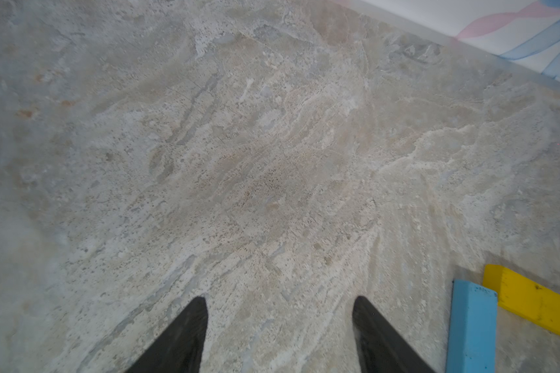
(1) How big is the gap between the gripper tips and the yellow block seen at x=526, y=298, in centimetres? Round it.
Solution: 24 centimetres in a straight line.
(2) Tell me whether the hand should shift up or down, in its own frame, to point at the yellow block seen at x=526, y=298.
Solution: It's down in the gripper's frame.
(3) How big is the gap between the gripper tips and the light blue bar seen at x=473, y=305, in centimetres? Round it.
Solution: 18 centimetres in a straight line.
